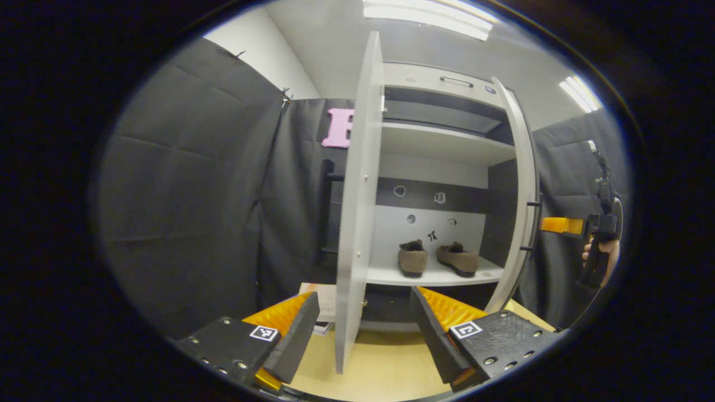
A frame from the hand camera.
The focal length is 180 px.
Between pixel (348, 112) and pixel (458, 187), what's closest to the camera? Pixel (458, 187)
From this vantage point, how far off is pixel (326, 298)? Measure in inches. 27.5 in
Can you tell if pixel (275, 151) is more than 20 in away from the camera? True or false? True
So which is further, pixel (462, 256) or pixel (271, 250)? Pixel (271, 250)
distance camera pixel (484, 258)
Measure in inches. 22.8 in
